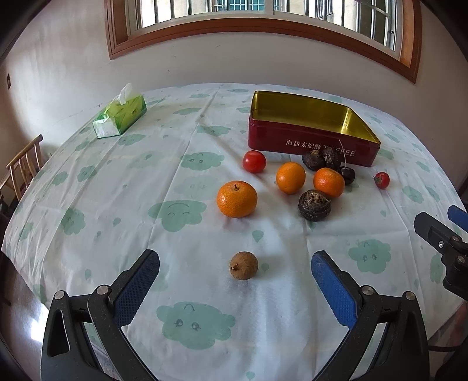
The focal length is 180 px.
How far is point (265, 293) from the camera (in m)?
0.142
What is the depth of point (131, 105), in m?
0.357
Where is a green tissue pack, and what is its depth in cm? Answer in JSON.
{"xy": [127, 106], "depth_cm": 34.7}
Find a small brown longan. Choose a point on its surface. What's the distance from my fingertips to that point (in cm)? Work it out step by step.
Where the fingertips would meet: pixel (235, 245), depth ≈ 13.1 cm
Small brown longan: pixel (244, 263), depth ≈ 14.0 cm
Ahead = object depth - fingertip depth = 14.0 - 13.1 = 0.9 cm
Right of the fingertips ≈ 0.8 cm
Down from the fingertips ≈ 1.9 cm
Total distance = √(ahead² + right² + down²) = √(0.9² + 0.8² + 1.9²) = 2.2 cm
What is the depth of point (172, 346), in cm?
10.8
